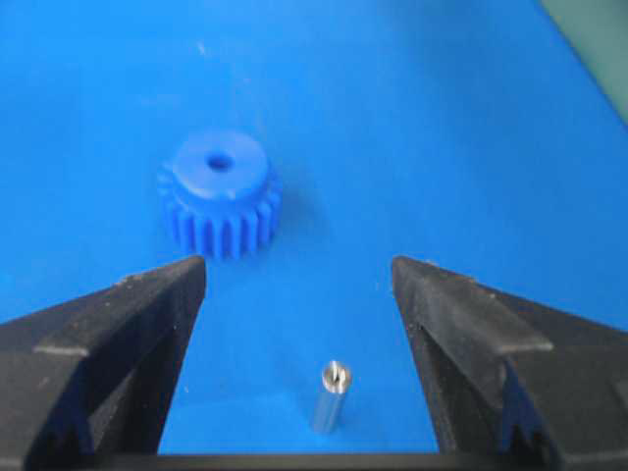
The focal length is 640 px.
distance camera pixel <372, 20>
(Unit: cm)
46.1

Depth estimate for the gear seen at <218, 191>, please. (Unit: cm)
30.3

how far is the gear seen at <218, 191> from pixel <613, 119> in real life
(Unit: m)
0.284

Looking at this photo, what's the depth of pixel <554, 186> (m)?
0.385

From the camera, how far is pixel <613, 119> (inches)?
16.9

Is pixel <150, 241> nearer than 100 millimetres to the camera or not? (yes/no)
no

